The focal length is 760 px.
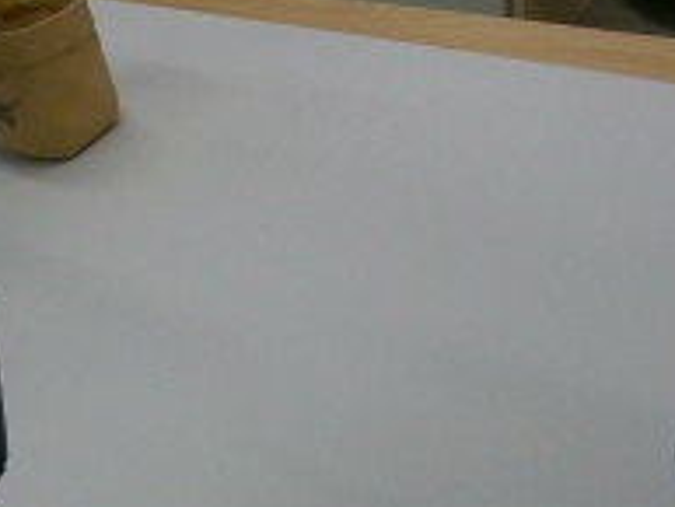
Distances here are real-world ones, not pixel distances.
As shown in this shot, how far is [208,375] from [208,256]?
2.84 inches

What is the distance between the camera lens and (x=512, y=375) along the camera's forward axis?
27.0 cm

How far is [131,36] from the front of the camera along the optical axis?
1.772ft

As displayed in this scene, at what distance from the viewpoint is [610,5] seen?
191.5 centimetres

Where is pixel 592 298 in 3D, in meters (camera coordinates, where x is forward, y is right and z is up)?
(0.297, 0.096, -0.018)

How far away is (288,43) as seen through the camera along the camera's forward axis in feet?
1.653

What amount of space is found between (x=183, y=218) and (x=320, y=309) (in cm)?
9.6

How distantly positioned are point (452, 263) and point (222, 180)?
0.131m

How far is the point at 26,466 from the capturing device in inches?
10.00

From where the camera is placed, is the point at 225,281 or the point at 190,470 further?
the point at 225,281

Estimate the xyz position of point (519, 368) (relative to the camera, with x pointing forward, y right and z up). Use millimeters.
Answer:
(273, 63, -41)

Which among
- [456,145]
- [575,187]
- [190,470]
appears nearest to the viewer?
[190,470]

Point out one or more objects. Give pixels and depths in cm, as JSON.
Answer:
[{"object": "tan fabric cup", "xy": [40, 71], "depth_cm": 38.3}]

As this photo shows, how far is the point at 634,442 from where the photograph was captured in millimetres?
246

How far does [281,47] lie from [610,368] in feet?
1.038

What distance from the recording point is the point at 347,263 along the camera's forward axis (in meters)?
0.325

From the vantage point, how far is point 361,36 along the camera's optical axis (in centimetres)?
49.9

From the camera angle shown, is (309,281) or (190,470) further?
(309,281)
